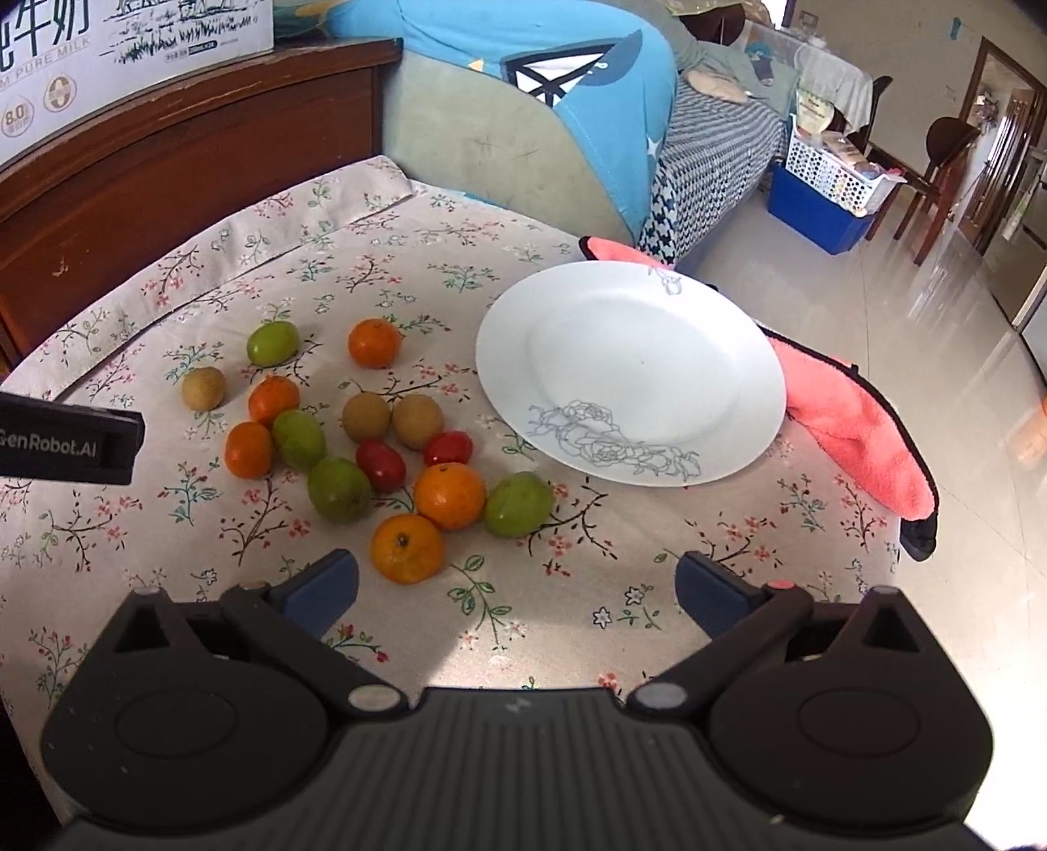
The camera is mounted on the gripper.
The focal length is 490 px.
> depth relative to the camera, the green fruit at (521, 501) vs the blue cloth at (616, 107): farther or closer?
closer
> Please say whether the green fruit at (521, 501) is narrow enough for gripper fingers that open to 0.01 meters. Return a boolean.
false
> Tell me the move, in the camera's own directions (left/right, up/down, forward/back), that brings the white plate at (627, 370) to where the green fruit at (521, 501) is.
0.069 meters left / 0.072 meters down / 0.089 meters back
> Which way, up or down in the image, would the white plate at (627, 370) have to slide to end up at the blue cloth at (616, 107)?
up
